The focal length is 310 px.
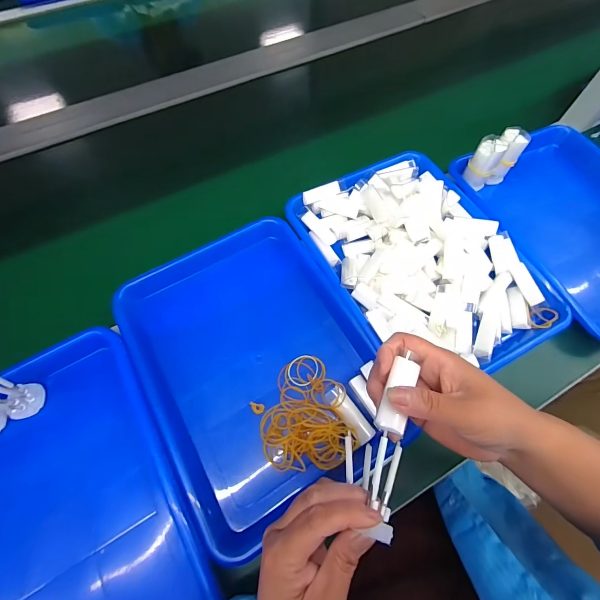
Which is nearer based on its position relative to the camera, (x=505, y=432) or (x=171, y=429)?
(x=505, y=432)

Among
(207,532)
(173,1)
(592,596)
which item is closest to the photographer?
(592,596)

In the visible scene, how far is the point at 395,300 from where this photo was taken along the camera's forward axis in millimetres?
368

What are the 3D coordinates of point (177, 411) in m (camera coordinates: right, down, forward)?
(-0.137, 0.125, 0.347)

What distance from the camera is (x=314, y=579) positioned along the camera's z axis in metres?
0.198

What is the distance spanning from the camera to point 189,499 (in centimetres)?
30.0

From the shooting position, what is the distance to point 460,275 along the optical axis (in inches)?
15.18

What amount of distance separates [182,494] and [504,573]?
269 mm

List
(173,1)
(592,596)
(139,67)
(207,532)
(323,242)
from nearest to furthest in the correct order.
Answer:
(592,596), (207,532), (323,242), (173,1), (139,67)

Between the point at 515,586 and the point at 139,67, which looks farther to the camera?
the point at 139,67

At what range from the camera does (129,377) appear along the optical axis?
339 mm

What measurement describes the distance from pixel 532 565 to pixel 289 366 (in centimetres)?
27.1

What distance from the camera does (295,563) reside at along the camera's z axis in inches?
7.44

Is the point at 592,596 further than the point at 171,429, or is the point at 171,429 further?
the point at 171,429

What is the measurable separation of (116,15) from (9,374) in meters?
1.433

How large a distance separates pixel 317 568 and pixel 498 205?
661mm

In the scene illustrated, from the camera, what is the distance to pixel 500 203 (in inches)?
23.88

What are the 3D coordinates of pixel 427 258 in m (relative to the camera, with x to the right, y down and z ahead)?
(0.168, -0.055, 0.411)

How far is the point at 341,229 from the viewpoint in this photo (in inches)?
17.49

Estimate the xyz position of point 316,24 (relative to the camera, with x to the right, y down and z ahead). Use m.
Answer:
(0.056, -0.929, 1.049)

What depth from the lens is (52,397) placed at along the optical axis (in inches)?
13.97

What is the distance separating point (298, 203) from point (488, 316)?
288 millimetres

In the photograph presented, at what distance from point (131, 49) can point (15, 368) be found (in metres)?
1.452
